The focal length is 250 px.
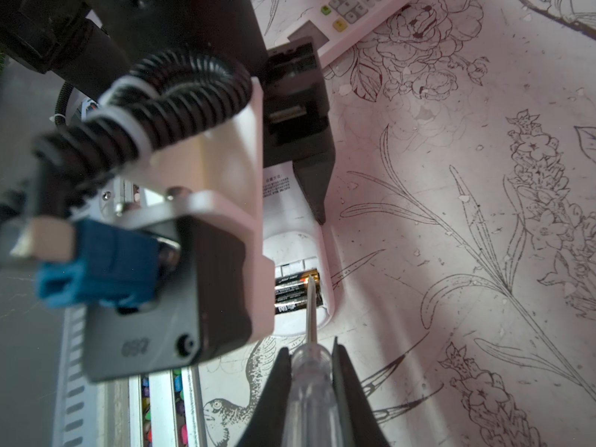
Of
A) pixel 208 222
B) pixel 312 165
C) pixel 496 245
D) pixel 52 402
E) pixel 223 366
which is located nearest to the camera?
pixel 208 222

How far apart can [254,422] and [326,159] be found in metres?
0.096

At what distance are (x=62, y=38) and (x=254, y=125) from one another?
0.281 meters

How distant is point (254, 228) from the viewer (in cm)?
8.0

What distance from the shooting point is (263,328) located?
3.20 inches

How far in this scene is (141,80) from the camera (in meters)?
0.070

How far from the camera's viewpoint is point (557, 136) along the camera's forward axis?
0.153m

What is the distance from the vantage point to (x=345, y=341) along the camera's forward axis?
0.164 metres

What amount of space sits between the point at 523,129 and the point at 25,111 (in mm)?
605

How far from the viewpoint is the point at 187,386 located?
0.190m

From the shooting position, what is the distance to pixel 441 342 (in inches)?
5.74

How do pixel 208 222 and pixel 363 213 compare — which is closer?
pixel 208 222

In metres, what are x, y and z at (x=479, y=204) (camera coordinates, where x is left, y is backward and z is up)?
(-0.119, -0.158, 0.012)

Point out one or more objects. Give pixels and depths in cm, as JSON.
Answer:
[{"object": "screwdriver", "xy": [308, 391], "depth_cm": 7.4}]

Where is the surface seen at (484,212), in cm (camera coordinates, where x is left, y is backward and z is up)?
(-12.0, -15.6, 0.7)

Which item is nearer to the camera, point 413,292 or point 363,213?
point 413,292

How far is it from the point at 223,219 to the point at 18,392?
320 millimetres

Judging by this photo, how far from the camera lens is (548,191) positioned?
0.147 m
